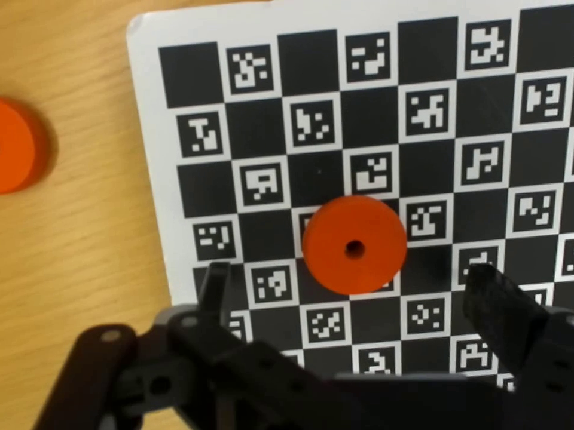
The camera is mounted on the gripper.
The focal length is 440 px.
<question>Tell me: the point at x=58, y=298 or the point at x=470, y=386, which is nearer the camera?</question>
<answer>the point at x=470, y=386</answer>
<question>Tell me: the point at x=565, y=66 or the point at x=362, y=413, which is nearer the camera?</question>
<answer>the point at x=362, y=413</answer>
